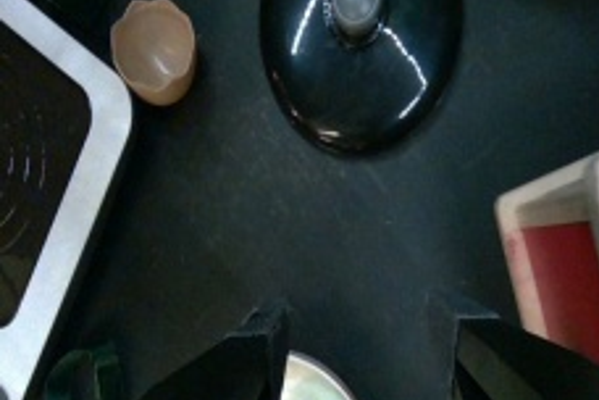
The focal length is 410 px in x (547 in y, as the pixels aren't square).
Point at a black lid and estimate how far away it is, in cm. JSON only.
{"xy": [361, 27], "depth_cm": 22.2}
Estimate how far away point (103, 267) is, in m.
0.27
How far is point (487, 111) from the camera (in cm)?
24.4
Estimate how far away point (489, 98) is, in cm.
24.4
